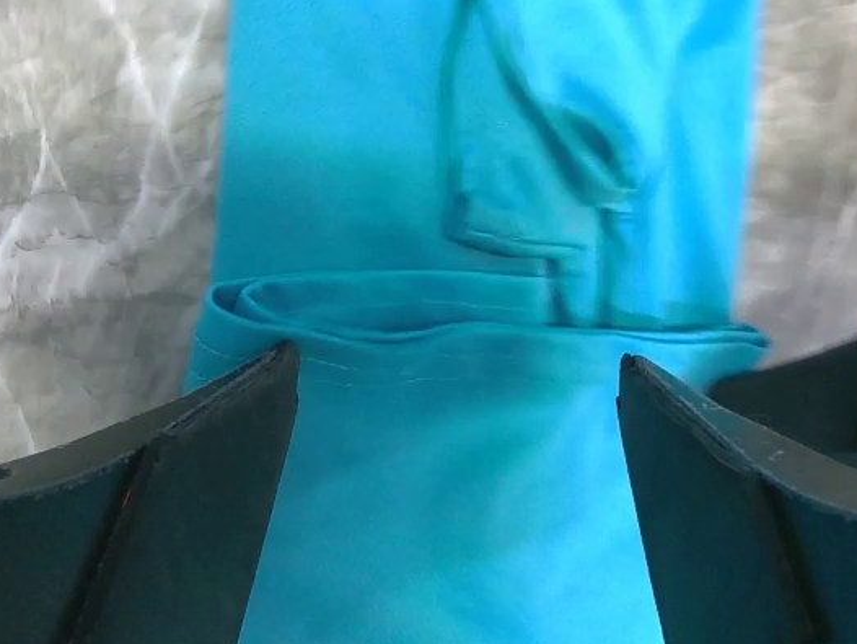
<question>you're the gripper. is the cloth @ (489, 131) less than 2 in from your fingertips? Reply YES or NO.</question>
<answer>NO</answer>
